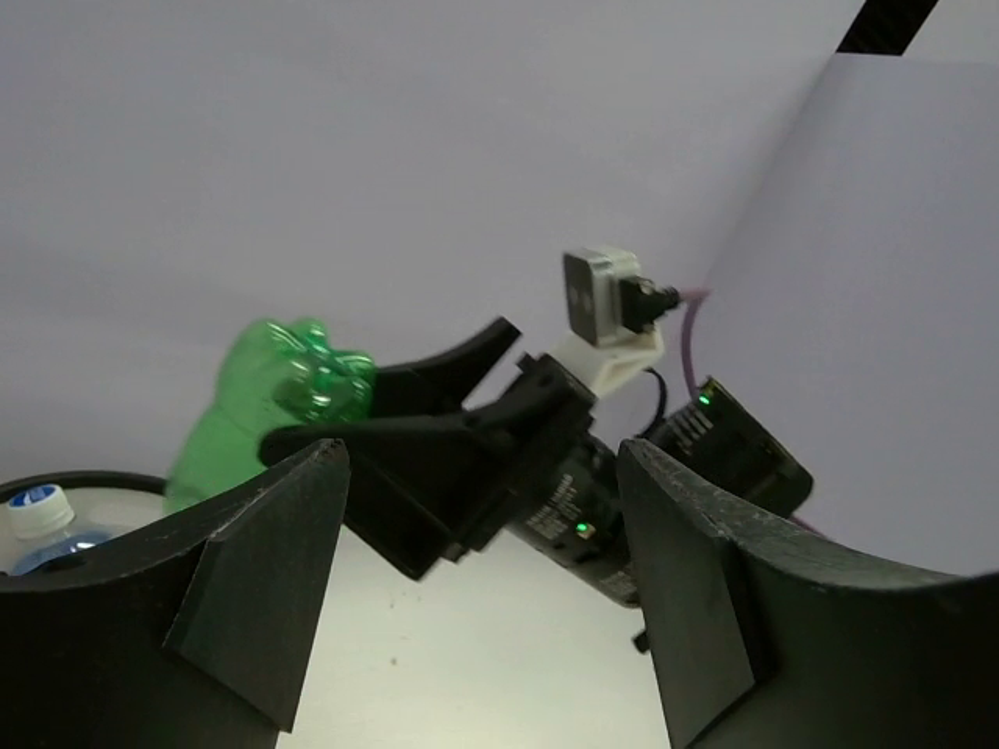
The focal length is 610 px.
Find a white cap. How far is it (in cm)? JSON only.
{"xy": [39, 511], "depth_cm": 40.0}
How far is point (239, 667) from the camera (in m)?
0.09
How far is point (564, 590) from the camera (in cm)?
97.0
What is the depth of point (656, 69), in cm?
84.9
